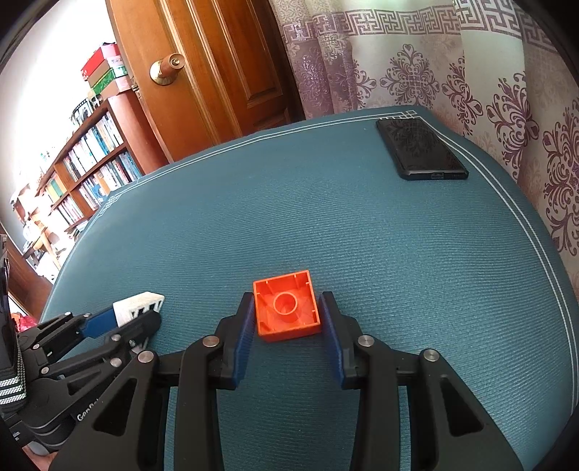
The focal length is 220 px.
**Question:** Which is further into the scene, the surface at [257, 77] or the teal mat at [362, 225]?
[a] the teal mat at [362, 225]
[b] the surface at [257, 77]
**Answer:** b

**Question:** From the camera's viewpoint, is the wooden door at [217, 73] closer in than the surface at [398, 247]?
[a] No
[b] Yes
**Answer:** a

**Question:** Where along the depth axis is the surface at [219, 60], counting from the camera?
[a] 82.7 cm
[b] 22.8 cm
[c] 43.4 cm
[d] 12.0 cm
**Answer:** c

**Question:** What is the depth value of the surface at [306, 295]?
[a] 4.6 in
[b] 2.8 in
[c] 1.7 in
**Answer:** a

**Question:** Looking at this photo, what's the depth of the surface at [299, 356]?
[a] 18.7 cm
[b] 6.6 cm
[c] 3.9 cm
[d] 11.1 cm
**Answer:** d

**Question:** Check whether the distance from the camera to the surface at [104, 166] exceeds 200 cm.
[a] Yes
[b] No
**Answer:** b

